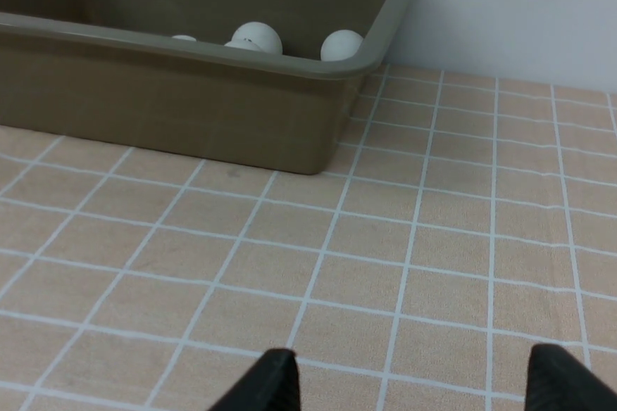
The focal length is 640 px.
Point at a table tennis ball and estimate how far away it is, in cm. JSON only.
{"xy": [253, 32], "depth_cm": 50.7}
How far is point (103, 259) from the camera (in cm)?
33.8
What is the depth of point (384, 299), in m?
0.33
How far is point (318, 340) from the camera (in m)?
0.31
